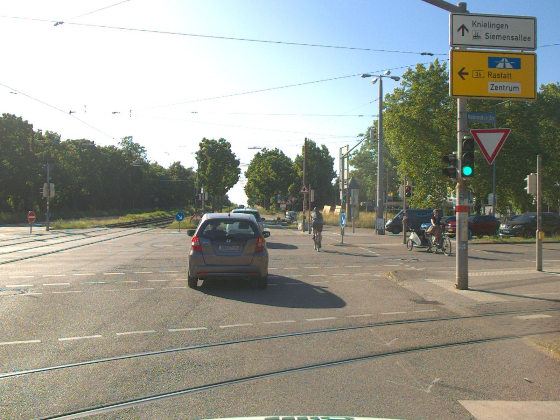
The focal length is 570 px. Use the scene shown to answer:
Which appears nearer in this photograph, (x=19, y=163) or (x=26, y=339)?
(x=26, y=339)

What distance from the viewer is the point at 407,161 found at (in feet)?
194

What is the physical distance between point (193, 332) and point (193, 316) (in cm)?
123

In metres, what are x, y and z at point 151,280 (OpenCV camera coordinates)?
(-2.99, 1.56, 13.14)

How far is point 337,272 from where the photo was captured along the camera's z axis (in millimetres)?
15735

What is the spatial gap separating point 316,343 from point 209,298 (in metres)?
3.99

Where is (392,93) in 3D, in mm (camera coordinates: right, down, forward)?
(12163, -11915, 60838)

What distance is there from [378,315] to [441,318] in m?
0.97

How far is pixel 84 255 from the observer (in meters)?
20.0

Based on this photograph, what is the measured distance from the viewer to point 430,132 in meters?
57.0

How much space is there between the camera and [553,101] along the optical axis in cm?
6127

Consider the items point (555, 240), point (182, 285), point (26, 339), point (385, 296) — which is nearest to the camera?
point (26, 339)

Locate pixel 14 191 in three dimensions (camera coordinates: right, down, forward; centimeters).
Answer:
(-3738, -242, 7951)

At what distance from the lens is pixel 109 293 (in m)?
11.0

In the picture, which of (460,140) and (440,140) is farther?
(440,140)

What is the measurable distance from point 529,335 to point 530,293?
4720 mm

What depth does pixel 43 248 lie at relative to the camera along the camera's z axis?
934 inches

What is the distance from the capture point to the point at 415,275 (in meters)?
14.6

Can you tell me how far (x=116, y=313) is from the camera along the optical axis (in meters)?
8.95

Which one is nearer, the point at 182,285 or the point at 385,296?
the point at 385,296

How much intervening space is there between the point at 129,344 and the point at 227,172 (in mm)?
59633

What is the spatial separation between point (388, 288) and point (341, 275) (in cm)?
249

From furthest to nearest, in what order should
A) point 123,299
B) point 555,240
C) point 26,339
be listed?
1. point 555,240
2. point 123,299
3. point 26,339
